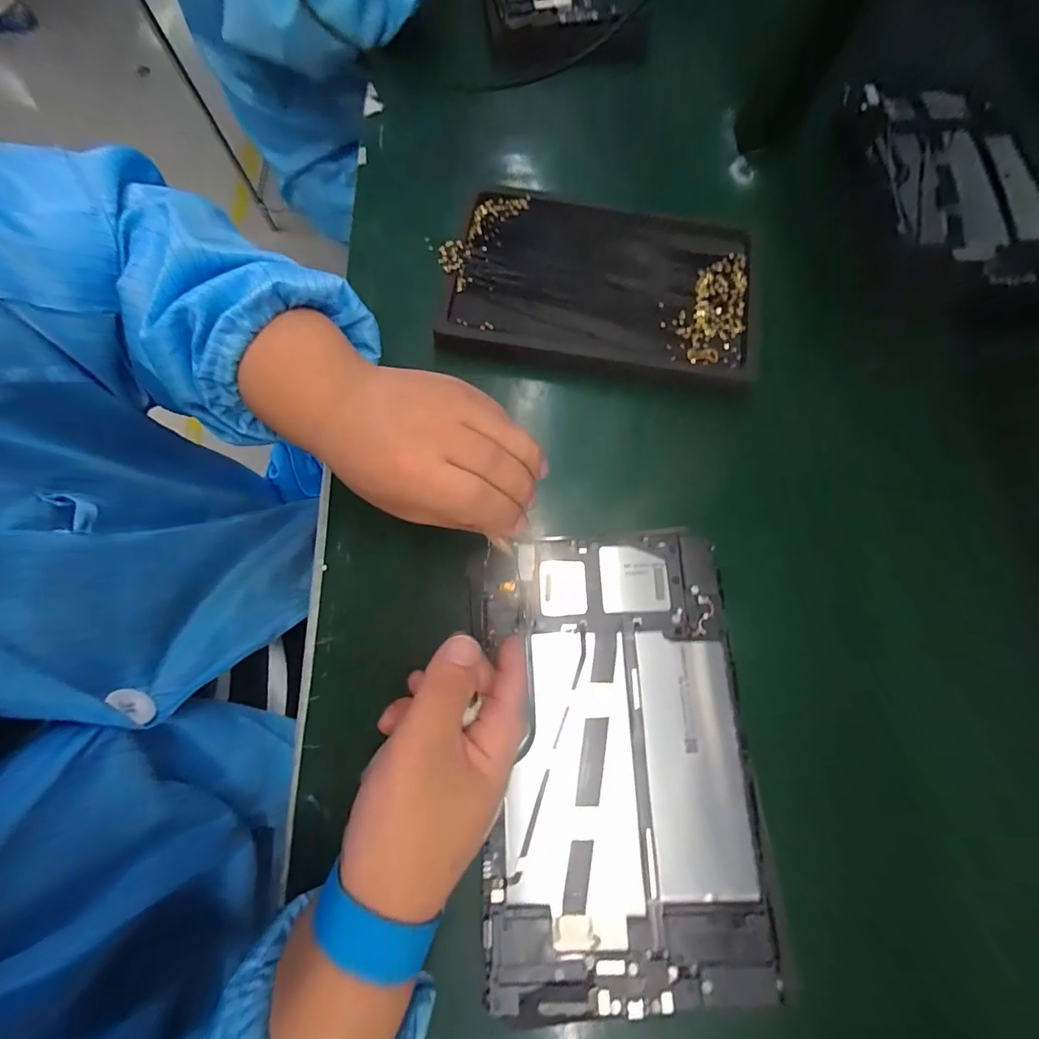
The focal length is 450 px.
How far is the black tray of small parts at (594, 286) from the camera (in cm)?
37.1
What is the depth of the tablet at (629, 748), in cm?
25.9
